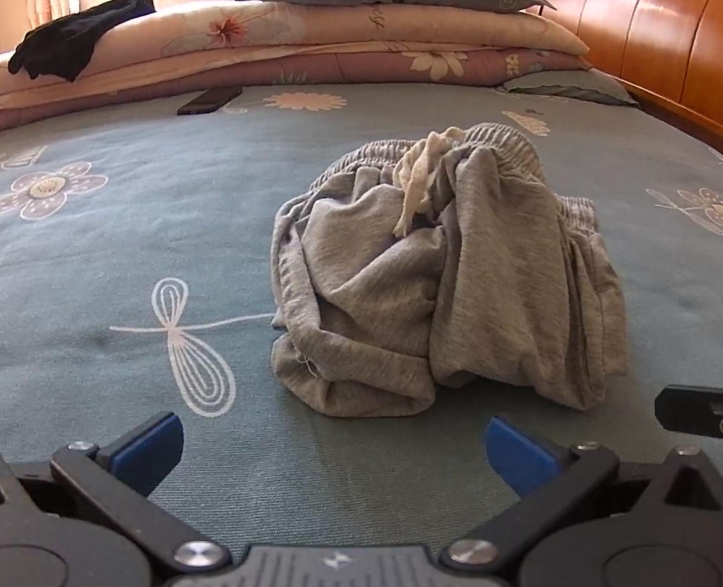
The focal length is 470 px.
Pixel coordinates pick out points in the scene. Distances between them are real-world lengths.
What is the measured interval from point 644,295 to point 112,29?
3.505 ft

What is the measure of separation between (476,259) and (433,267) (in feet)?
0.08

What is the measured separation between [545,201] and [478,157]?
47 millimetres

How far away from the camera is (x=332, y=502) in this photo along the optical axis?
0.20 metres

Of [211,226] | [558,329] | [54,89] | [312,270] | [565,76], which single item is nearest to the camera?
[558,329]

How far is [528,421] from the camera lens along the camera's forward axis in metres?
0.24

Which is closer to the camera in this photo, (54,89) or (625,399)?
(625,399)

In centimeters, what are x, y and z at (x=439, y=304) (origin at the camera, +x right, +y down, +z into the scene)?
(4.1, 0.6, 24.5)

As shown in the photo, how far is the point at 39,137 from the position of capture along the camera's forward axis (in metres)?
0.69

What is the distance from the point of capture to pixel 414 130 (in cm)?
66.2

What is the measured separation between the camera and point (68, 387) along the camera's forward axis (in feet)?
0.80

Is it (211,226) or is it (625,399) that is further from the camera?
(211,226)

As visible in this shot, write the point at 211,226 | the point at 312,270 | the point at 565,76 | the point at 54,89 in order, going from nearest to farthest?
the point at 312,270 → the point at 211,226 → the point at 54,89 → the point at 565,76

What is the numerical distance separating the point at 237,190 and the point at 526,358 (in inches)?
13.87

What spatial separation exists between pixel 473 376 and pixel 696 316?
0.24 m

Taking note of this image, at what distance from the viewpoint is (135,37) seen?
0.80 m

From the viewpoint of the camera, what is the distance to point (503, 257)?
0.790 ft

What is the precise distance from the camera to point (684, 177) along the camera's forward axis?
2.047ft

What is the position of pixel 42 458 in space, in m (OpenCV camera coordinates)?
(-0.176, 0.091, 0.202)

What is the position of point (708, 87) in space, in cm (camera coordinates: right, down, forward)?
(82.6, -49.0, 79.1)

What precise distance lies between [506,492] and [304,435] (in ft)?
0.35

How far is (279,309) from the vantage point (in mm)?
295

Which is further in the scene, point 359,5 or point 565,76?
point 565,76
